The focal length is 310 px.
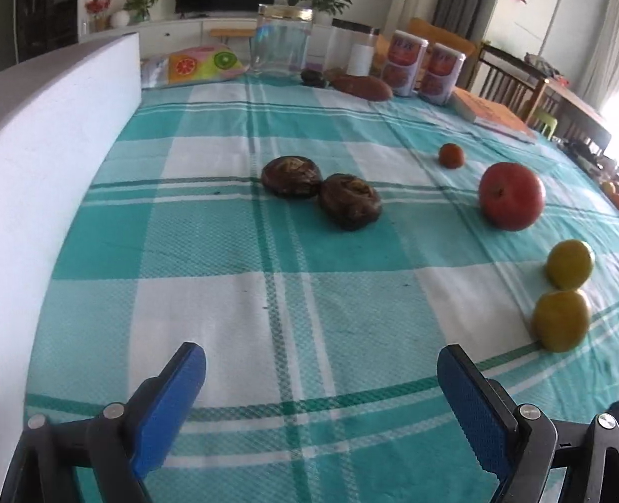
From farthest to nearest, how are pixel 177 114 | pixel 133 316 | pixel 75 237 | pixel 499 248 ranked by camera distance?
1. pixel 177 114
2. pixel 499 248
3. pixel 75 237
4. pixel 133 316

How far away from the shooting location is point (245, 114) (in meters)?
0.332

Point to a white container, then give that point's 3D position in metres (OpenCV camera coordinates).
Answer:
(355, 53), at (0.074, -0.333, 0.437)

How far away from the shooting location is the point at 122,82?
9.91 inches

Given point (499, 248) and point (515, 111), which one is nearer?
point (499, 248)

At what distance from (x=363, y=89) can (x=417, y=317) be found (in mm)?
375

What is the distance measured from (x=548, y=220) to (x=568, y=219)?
0.225 feet

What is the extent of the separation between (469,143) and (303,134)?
0.270 m

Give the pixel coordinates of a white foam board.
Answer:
[24,190]

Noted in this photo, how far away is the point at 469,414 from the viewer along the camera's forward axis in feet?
0.253

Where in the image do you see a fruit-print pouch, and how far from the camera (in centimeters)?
(196, 63), 37.5 centimeters

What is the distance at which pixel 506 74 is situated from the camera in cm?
161.3

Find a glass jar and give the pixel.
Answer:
(282, 48)

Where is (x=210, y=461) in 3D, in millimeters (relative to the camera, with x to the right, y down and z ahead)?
(-44, 91, 107)

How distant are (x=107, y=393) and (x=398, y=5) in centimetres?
305.8

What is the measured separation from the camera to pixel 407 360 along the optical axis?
15.7 cm

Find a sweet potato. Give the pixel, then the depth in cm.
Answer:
[364, 86], 41.7 cm

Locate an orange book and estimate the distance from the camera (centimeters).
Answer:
(491, 116), 49.9 centimeters

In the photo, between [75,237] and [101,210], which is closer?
[75,237]

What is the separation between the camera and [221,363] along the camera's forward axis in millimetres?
140

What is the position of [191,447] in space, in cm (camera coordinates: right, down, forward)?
(-5.3, 8.6, 10.9)

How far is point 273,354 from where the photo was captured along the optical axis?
0.487 feet

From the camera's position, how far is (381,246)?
214 millimetres
